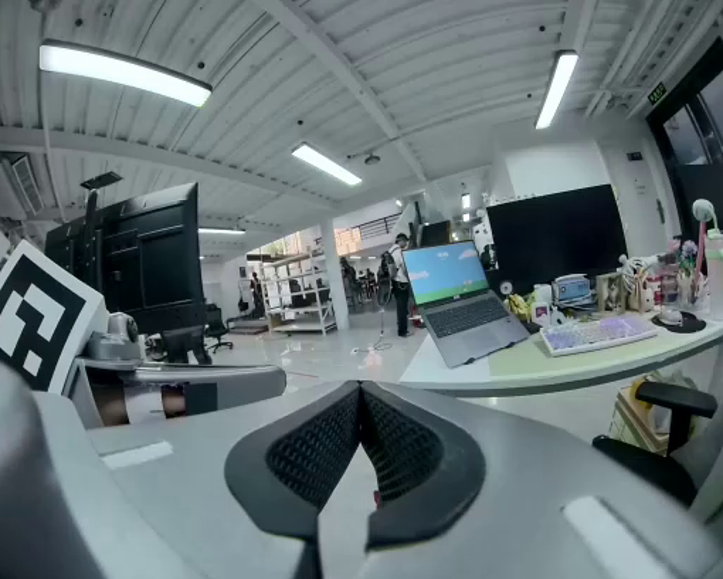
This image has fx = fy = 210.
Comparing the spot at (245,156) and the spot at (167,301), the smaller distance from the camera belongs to the spot at (167,301).
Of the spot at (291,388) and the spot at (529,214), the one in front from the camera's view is the spot at (529,214).
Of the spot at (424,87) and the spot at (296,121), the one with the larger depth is the spot at (296,121).
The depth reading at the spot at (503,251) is 0.8m.
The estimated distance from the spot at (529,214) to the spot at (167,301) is 1.6m.
